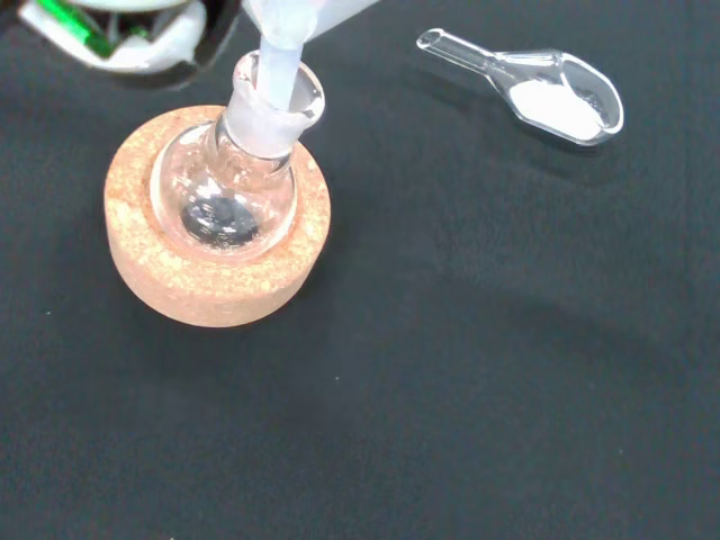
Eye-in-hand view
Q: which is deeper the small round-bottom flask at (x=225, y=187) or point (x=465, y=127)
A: point (x=465, y=127)
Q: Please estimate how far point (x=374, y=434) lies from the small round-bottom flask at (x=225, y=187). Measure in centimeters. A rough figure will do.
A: 11 centimeters
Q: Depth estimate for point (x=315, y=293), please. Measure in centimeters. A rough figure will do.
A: 27 centimeters
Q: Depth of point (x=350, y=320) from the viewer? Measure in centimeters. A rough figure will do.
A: 27 centimeters
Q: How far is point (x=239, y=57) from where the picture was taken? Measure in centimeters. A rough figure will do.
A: 30 centimeters
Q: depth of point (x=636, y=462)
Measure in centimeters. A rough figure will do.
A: 28 centimeters
